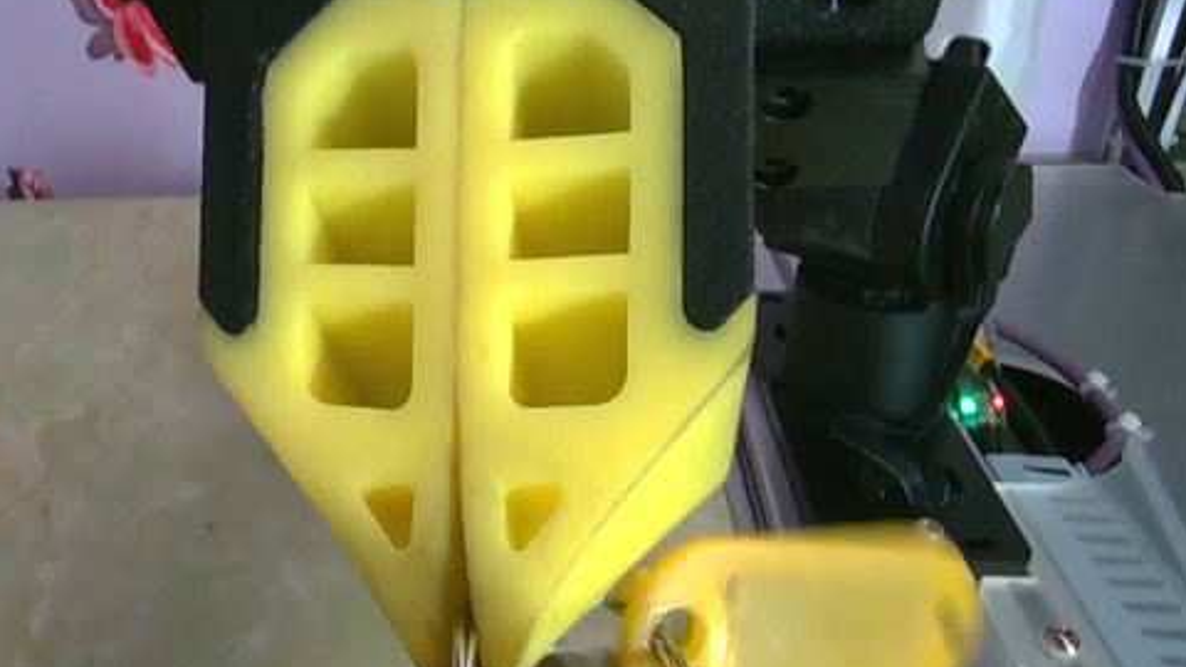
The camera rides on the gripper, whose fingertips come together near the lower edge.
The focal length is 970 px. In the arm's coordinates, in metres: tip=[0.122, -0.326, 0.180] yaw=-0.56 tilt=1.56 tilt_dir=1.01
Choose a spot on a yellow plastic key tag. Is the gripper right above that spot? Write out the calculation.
Yellow plastic key tag: pixel (809, 631)
Going straight down, the gripper lands at: (461, 665)
Error right in the image ≈ 0.041 m
Error up in the image ≈ 0.016 m
Image right, in the arm's axes = (cos(yaw), sin(yaw)) = (cos(-0.56), sin(-0.56)) = (0.847, -0.531)
Image up, in the arm's axes = (-sin(yaw), cos(yaw)) = (0.531, 0.847)
Move = error right × image right + error up × image up = 0.041 × (0.847, -0.531) + 0.016 × (0.531, 0.847) = (0.043, -0.008) m
Goal = tip + move = (0.122, -0.326) + (0.043, -0.008) = (0.165, -0.334) m
Distance to move = √(0.043² + (-0.008)²) = 0.044 m
Lined up (within 0.02 m)? 0.044 ≥ 0.02, so no
